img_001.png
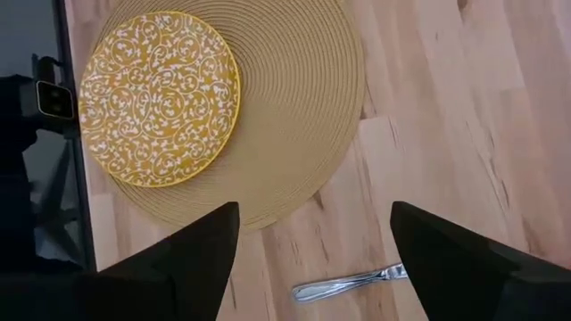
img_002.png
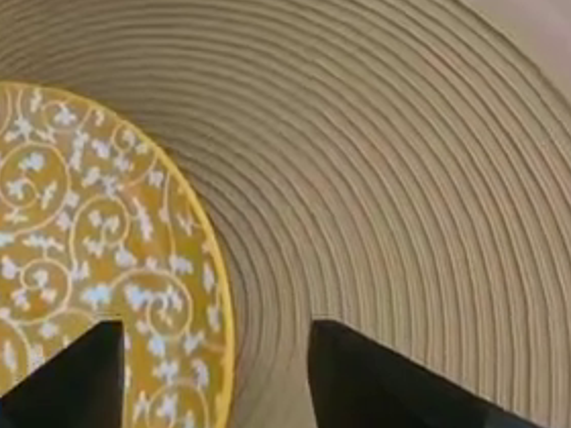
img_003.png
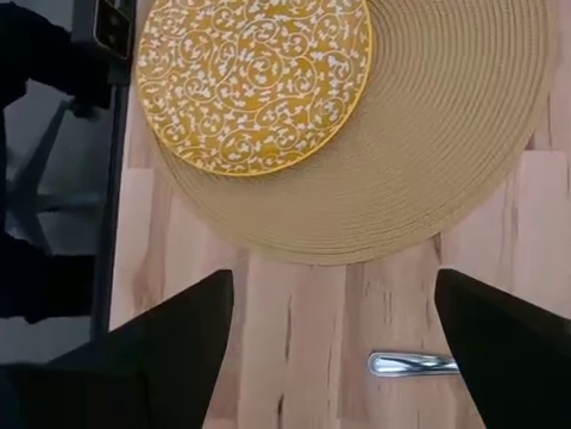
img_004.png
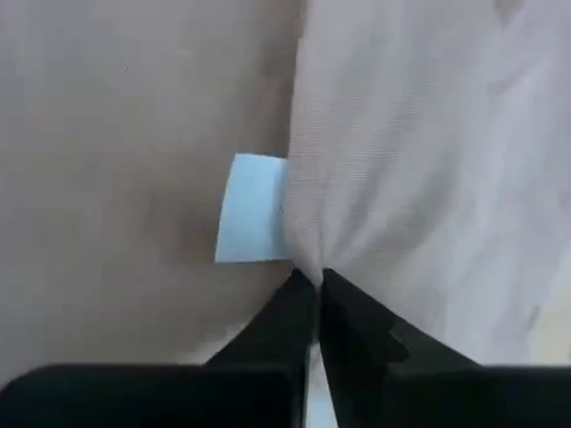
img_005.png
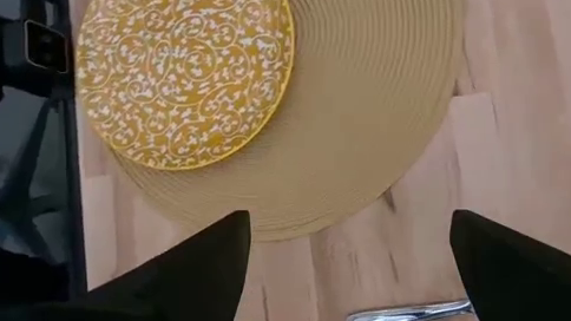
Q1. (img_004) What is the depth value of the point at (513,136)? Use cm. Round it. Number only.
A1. 16

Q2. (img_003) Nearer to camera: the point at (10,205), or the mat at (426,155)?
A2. mat at (426,155)

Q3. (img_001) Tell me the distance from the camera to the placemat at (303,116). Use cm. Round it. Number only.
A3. 34

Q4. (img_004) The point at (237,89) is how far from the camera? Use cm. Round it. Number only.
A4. 11

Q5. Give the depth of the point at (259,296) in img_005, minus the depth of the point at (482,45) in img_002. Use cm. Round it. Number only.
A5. 8

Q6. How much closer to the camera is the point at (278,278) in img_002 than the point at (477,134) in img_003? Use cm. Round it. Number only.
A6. 7

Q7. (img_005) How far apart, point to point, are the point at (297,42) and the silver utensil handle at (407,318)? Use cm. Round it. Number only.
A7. 26

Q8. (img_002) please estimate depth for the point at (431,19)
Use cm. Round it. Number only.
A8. 27

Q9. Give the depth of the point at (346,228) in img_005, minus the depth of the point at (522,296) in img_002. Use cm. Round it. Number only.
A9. 10

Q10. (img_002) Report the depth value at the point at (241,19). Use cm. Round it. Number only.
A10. 28

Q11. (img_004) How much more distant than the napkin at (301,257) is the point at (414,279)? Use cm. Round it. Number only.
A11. 4

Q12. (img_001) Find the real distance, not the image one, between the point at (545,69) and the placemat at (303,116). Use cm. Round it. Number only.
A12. 26

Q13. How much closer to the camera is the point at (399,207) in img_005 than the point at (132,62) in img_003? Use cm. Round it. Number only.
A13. 7

